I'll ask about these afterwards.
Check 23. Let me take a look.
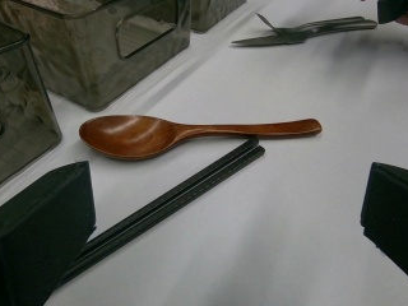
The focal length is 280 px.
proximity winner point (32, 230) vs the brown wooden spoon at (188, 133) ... Point (32, 230).
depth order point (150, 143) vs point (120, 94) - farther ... Point (120, 94).
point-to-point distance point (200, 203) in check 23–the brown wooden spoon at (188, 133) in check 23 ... 2 inches.
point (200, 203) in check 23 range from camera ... 7 inches.
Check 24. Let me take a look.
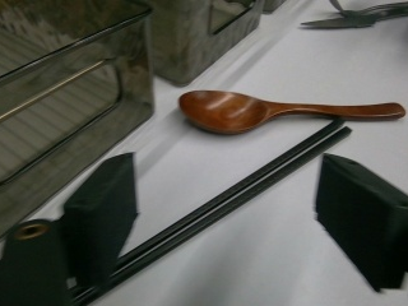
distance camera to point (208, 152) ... 8 inches.
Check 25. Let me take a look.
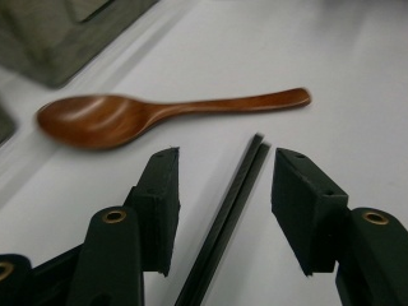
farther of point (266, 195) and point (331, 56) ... Point (331, 56).
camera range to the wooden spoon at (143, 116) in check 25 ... 7 inches.
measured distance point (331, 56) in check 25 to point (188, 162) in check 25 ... 7 inches.
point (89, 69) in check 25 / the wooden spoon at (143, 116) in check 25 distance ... 3 inches.
